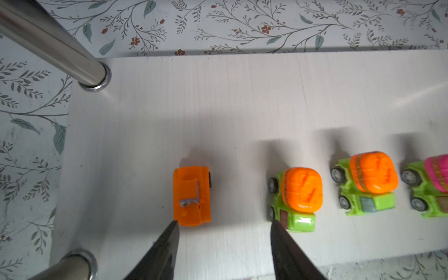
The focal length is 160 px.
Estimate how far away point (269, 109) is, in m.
0.16
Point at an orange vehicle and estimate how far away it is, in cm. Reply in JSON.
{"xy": [192, 185], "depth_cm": 11.0}
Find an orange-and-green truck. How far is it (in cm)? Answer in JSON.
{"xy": [364, 174], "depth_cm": 12.0}
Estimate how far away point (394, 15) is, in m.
0.28
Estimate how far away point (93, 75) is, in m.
0.14
